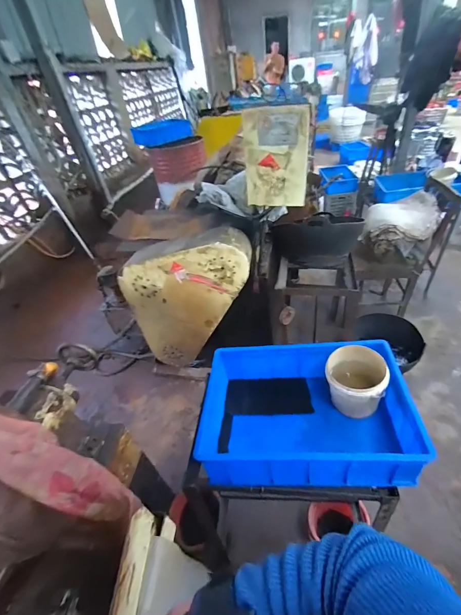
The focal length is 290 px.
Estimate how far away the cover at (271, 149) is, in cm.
94.5
